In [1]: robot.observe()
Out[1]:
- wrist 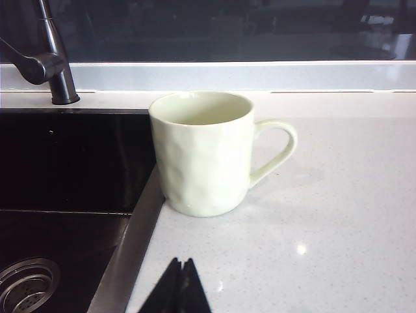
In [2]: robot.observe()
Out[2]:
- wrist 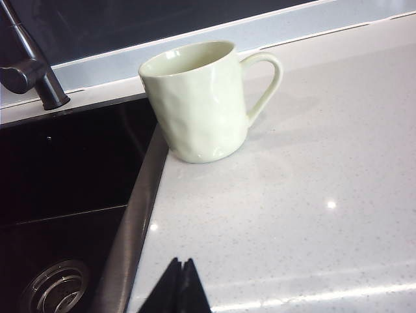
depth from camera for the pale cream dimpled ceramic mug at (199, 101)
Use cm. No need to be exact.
About 25 cm.
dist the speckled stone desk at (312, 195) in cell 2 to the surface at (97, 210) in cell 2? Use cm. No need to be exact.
Approximately 48 cm.
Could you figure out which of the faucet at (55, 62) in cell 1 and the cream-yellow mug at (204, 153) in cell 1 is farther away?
The faucet is deeper.
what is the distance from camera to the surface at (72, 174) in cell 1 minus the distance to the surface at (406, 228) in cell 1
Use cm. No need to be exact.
By about 29 cm.
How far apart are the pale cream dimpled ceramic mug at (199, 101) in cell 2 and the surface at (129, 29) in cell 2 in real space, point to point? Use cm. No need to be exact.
39 cm
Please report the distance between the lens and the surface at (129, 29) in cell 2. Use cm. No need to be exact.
It's 56 cm away.
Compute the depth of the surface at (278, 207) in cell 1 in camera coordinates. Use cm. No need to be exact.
Roughly 28 cm from the viewpoint.
